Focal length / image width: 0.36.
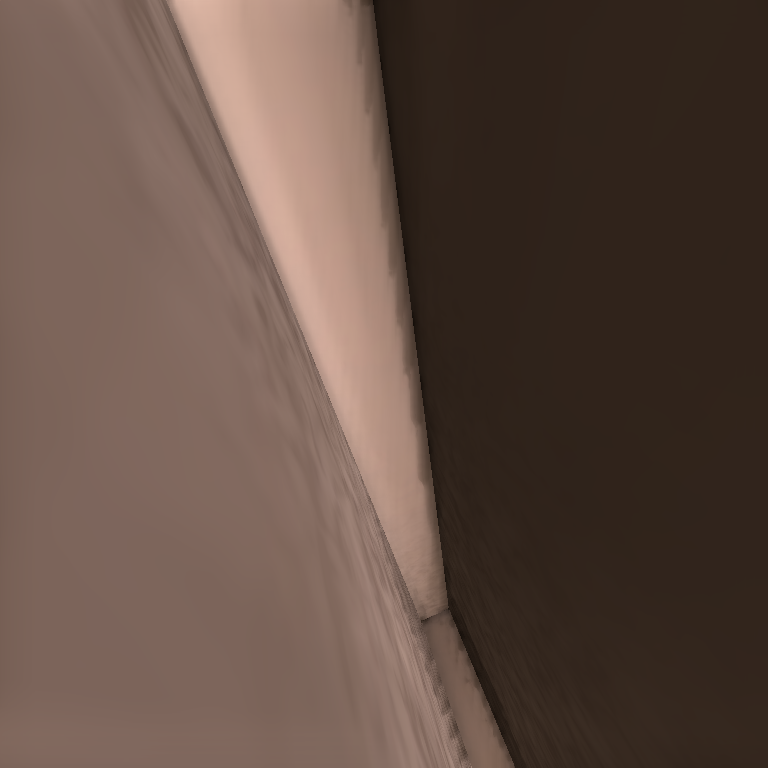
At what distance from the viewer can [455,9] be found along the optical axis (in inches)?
5.26

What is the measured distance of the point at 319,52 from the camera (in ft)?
0.663

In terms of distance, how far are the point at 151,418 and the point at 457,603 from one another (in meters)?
1.085

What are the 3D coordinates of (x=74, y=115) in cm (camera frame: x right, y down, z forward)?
(-3.7, -3.2, 3.7)

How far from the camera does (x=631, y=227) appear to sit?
9.6cm

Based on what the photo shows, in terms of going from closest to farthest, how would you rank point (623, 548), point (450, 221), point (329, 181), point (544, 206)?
point (544, 206) → point (623, 548) → point (450, 221) → point (329, 181)

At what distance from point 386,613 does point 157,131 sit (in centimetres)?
21.5

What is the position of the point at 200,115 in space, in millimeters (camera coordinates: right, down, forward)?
(-85, -125, 143)

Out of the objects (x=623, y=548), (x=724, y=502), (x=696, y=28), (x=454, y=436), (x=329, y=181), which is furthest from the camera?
(x=454, y=436)

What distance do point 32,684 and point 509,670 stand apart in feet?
2.329

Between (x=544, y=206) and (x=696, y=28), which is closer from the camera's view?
(x=696, y=28)

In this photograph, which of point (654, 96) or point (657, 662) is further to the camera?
point (657, 662)

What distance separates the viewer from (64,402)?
0.073 ft

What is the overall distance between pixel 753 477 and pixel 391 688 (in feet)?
0.429

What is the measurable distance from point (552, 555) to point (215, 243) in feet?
0.890

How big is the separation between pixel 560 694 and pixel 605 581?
0.817 feet

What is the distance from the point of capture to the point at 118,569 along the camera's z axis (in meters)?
0.022

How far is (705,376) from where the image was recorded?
91mm

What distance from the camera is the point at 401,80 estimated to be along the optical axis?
19.6 cm

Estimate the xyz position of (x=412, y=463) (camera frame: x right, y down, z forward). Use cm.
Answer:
(4.9, 13.6, 52.6)

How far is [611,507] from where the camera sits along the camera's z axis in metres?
0.147

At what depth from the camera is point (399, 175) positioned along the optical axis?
0.817ft

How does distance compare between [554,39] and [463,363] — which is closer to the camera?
[554,39]
